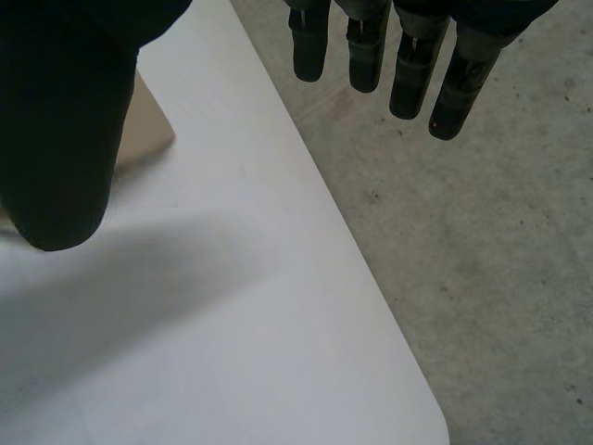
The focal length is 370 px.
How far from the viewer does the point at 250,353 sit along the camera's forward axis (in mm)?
347

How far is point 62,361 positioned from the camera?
22.5 centimetres

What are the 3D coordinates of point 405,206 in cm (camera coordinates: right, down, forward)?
(20.0, -2.4, 65.1)

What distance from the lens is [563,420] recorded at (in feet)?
1.89

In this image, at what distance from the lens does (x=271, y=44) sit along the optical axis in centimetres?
73.3

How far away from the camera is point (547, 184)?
546mm

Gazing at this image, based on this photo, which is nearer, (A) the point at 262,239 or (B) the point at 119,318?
(B) the point at 119,318

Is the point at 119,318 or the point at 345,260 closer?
the point at 119,318

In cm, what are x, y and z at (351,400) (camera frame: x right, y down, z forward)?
(7.3, 22.5, 45.2)

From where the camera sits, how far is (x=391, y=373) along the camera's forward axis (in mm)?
577

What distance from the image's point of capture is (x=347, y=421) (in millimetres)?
425

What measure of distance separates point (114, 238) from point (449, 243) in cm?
52.9

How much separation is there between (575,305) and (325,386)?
16.35 inches

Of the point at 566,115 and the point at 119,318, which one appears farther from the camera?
the point at 566,115

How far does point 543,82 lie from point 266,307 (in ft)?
1.69

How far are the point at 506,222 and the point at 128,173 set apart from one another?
1.808 feet

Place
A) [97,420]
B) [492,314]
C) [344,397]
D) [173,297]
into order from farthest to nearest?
1. [492,314]
2. [344,397]
3. [173,297]
4. [97,420]

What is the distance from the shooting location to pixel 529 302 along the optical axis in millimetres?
578

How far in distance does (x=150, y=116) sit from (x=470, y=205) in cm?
50.3

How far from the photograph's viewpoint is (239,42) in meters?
0.71

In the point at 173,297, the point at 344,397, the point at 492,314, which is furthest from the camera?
the point at 492,314

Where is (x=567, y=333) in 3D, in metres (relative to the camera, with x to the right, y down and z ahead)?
(0.424, 0.176, 0.558)

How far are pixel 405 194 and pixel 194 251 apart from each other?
0.42 metres
